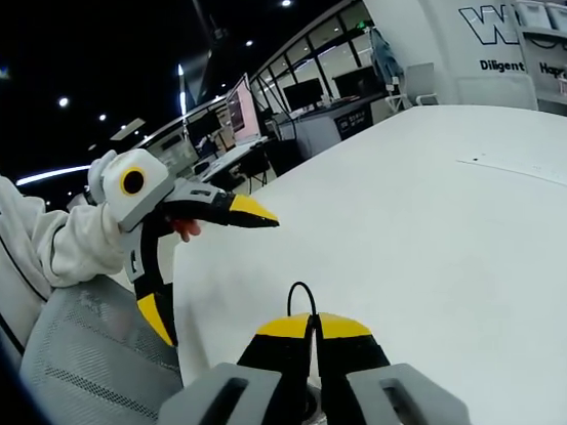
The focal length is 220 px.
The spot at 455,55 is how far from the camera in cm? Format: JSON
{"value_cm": 110.1}
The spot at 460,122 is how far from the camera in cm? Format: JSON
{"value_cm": 46.3}
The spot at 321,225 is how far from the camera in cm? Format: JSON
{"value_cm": 34.5}
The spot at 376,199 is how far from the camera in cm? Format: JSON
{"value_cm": 33.7}
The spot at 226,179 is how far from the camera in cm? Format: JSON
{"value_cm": 358.1}
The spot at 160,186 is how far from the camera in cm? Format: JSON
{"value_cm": 20.2}
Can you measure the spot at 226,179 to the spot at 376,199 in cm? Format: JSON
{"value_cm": 347.7}
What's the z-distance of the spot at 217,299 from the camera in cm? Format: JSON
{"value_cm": 29.7}
